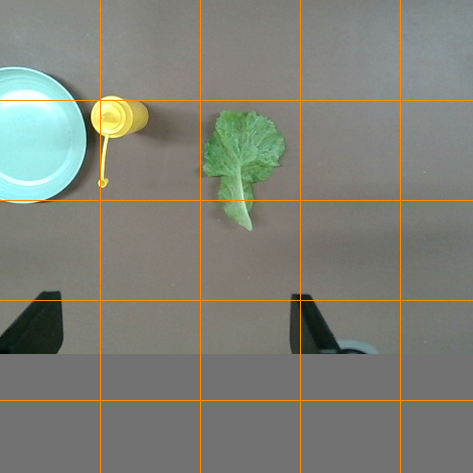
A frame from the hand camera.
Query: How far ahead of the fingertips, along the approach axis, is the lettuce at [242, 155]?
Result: 407 millimetres
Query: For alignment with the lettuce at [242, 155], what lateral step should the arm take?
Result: right: 67 millimetres
